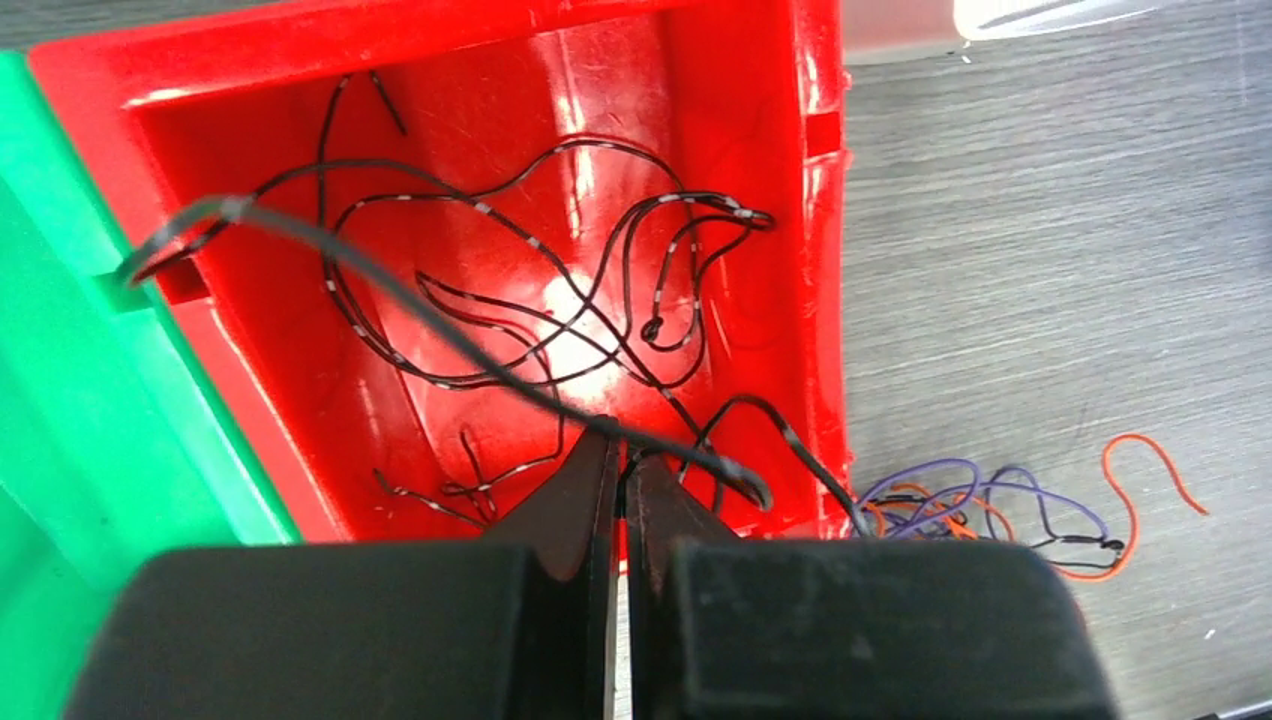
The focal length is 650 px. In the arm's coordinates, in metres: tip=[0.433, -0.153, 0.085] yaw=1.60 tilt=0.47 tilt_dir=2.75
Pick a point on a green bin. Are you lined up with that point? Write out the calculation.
Green bin: at (134, 480)
Where the gripper would land: (583, 332)
Error right in the image: about -0.142 m
Error up in the image: about -0.040 m
Image right, in the arm's axes = (cos(yaw), sin(yaw)) = (cos(1.60), sin(1.60)) = (-0.029, 1.000)
Image up, in the arm's axes = (-sin(yaw), cos(yaw)) = (-1.000, -0.029)
Move = error right * image right + error up * image up = -0.142 * (-0.029, 1.000) + (-0.040) * (-1.000, -0.029) = (0.044, -0.141) m
Goal = tip + move = (0.433, -0.153) + (0.044, -0.141) = (0.477, -0.294) m
Length of the move = sqrt(0.044^2 + (-0.141)^2) = 0.148 m
Lined up (within 0.02 m)? 0.148 >= 0.02, so no
